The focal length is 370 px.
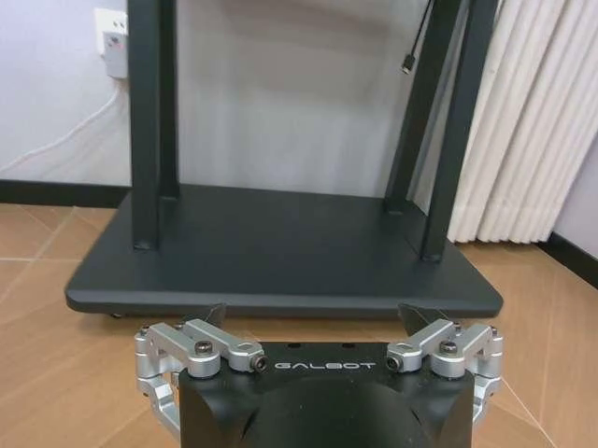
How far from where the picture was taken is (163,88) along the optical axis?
0.691m

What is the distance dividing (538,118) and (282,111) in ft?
1.896

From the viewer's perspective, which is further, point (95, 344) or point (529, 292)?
point (529, 292)

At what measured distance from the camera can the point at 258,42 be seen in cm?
78.9

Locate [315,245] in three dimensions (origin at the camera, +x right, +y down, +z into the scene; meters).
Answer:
(0.042, 0.034, 0.705)

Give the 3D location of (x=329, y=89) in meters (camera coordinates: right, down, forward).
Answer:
(0.085, -0.326, 0.860)

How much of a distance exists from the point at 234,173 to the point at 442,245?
51.9 cm

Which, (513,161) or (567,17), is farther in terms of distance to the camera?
(513,161)

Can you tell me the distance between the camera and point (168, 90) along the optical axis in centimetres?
69.3

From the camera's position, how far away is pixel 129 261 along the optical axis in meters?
0.584

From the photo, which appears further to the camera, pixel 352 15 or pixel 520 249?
pixel 520 249

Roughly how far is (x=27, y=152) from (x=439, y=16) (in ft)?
3.032

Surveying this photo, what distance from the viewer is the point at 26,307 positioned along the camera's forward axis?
0.588 m

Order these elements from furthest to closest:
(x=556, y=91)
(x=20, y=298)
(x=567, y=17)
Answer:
(x=556, y=91) > (x=567, y=17) > (x=20, y=298)

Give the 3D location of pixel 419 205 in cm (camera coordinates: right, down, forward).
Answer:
(32.5, -5.5, 94.6)

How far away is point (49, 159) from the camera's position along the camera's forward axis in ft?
2.759

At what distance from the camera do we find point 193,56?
2.574ft

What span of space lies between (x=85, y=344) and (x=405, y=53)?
868 mm

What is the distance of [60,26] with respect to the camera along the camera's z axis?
2.363 ft

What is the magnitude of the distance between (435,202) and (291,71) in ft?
1.442

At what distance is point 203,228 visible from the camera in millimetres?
706

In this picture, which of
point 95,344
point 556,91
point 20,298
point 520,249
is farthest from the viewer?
point 520,249

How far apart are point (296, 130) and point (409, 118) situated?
26.7 cm
